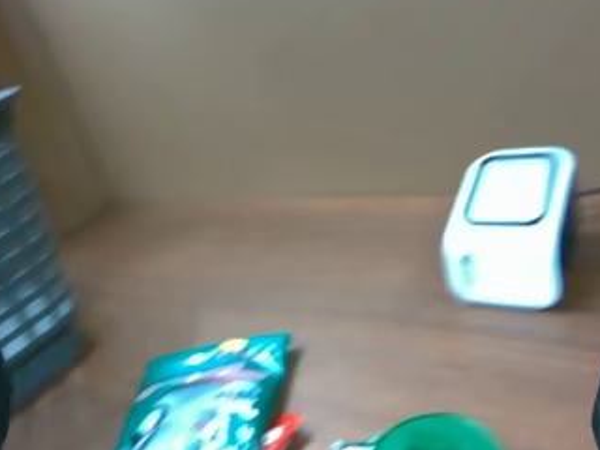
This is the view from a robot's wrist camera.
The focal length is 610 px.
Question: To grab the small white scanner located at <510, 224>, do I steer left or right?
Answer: right

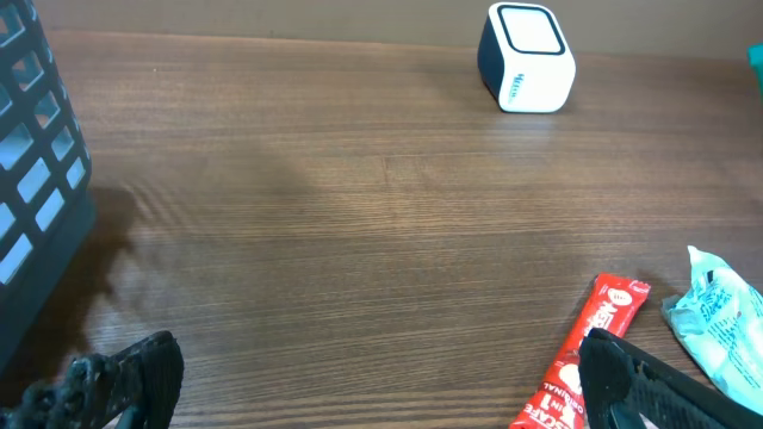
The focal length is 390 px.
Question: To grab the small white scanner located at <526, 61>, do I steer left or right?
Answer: right

